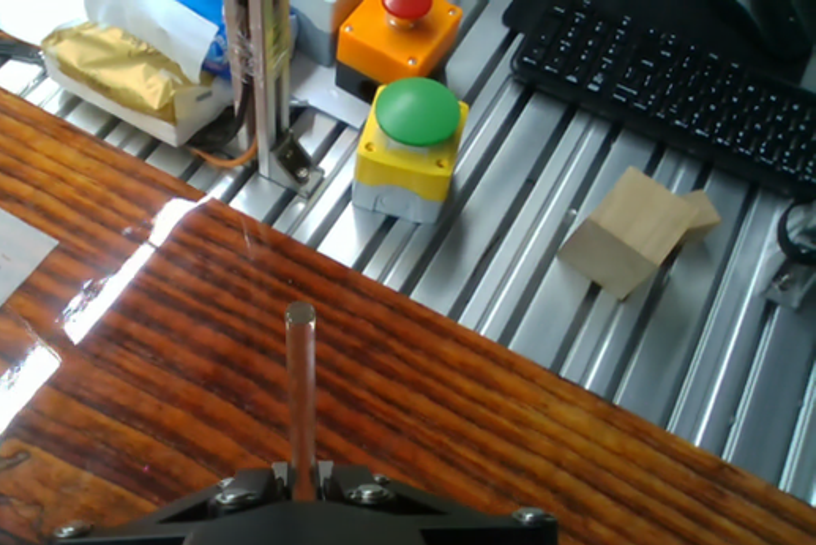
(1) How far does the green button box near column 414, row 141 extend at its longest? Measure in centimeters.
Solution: 10.3 cm
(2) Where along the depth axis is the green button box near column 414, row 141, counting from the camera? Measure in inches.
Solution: 19.4 in
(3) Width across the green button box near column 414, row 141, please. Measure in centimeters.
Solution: 7.2 cm
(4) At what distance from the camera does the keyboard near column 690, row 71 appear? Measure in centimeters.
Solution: 62.0 cm
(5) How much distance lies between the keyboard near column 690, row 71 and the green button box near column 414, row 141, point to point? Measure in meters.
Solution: 0.298 m
